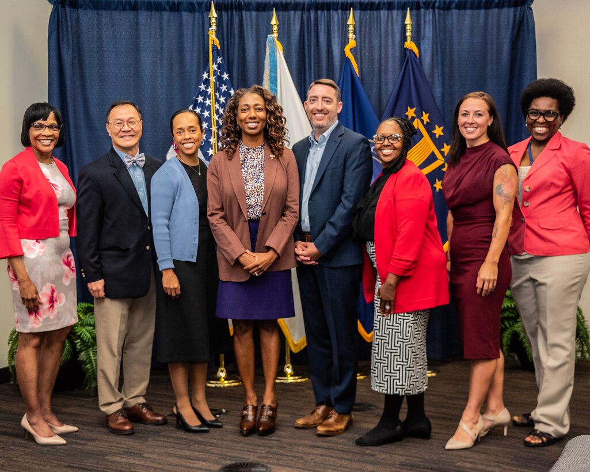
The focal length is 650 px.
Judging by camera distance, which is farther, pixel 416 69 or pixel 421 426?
pixel 416 69

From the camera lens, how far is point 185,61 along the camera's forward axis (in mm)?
4848

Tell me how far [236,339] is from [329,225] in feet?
2.59

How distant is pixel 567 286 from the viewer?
3.09 meters

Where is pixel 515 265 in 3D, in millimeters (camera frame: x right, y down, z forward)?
(1103, 148, 3248)

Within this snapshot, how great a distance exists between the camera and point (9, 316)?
463 centimetres

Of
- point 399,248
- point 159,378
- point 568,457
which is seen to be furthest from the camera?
point 159,378

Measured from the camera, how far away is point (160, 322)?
3.36m

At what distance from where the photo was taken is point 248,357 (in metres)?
3.40

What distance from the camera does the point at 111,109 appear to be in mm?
3455

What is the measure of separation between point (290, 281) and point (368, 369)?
1.66 meters

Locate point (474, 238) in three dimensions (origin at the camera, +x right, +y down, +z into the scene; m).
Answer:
(0.83, 0.01, 3.01)

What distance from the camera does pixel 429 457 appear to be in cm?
297

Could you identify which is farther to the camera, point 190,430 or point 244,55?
point 244,55

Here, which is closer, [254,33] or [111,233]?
[111,233]

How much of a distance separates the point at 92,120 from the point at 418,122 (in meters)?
2.38

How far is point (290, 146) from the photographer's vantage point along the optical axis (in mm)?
4625

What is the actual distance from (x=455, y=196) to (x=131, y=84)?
281 cm

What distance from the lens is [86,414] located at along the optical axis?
3760 mm

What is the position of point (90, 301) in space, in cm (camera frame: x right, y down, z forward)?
(-152, 48, 482)

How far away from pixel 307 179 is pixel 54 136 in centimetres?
131

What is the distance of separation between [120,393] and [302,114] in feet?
7.37

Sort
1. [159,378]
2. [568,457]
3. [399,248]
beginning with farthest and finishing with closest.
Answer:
[159,378]
[399,248]
[568,457]
